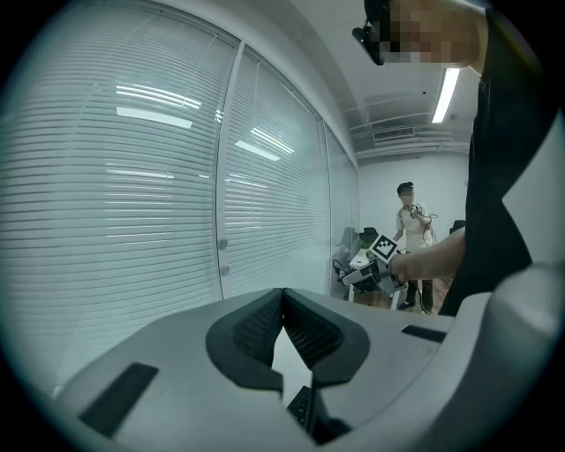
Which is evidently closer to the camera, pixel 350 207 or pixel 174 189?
pixel 174 189

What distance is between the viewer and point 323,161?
1.25 metres

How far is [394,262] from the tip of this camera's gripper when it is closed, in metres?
0.33

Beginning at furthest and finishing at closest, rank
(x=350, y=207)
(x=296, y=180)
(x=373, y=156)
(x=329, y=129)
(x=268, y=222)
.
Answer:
(x=373, y=156)
(x=350, y=207)
(x=329, y=129)
(x=296, y=180)
(x=268, y=222)

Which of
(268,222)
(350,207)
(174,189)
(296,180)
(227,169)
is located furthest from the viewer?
(350,207)

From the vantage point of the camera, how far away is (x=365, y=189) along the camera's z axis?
3.03m

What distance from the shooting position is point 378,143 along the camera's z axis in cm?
235.4

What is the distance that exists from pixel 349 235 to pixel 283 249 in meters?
1.68

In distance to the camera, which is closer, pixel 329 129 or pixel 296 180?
pixel 296 180

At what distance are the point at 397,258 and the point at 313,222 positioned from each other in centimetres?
78.7

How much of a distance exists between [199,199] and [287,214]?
19.24 inches

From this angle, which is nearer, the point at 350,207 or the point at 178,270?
the point at 178,270

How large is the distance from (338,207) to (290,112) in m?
1.18

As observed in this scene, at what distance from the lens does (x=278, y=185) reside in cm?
72.4

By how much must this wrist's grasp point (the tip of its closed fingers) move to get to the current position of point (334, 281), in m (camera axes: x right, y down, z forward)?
(0.637, 0.646, 1.429)

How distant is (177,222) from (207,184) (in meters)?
0.17

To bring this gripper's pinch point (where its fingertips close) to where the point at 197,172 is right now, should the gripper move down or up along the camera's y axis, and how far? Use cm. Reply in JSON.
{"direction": "up", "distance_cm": 23.7}

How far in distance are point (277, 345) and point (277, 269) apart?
37.2 centimetres

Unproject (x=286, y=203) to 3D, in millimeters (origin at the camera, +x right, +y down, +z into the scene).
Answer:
(22, -130, 778)

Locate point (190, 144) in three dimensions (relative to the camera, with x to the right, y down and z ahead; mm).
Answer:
(-322, -283, 366)

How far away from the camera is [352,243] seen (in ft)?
7.53

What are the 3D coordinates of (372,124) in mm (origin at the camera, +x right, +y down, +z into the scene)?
(1942, -2189, 2123)

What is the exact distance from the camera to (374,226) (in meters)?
2.92

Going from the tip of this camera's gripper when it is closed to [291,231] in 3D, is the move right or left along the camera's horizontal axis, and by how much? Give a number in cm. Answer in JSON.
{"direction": "right", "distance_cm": 4.8}

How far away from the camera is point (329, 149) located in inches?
55.44

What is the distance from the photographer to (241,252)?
0.54m

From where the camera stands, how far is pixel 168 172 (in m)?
0.32
